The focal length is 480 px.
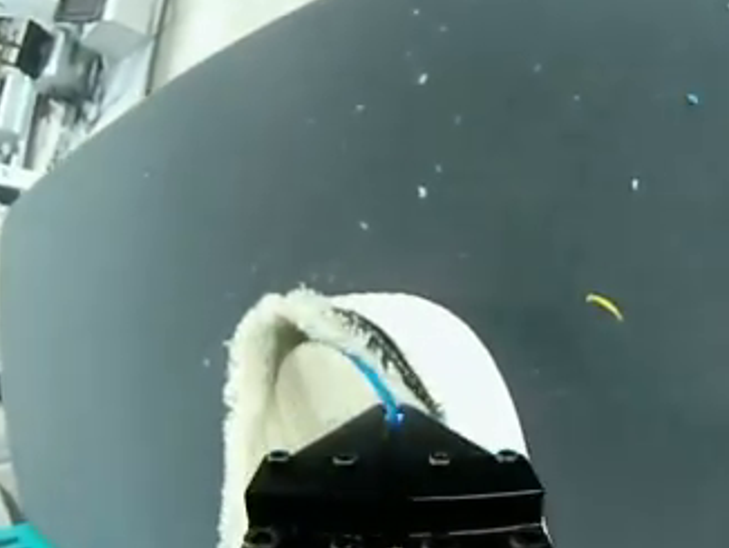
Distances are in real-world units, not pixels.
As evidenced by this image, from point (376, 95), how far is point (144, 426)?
21.9 centimetres

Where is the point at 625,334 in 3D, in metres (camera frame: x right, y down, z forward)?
(0.076, 0.019, 0.123)

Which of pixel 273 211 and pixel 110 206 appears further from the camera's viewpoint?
pixel 110 206

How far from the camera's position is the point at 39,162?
84.08 inches

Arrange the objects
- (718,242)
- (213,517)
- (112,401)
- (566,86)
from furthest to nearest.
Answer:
1. (112,401)
2. (213,517)
3. (566,86)
4. (718,242)

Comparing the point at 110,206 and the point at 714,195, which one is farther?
the point at 110,206

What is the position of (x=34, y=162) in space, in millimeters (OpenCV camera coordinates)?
(-1913, -602, 2185)

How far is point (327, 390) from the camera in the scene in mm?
126

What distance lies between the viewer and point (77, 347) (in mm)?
299

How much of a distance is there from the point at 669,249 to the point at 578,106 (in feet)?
0.18

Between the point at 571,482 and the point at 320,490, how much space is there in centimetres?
9.1

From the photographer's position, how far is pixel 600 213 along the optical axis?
5.07 inches

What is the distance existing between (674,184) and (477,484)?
0.10 meters

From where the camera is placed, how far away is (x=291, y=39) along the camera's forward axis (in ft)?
0.67

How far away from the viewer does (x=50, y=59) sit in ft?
5.37

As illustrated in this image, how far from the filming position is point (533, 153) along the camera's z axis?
141 millimetres

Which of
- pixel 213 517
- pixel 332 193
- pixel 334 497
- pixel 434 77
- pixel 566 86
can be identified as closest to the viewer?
pixel 334 497

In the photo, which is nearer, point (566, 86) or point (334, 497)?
point (334, 497)

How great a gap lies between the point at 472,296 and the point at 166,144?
0.649ft

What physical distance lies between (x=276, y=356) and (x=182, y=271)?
12.4 centimetres

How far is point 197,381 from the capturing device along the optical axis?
219mm

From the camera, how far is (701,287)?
111 millimetres

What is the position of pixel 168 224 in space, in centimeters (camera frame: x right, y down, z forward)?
(-10.6, -2.5, 24.0)
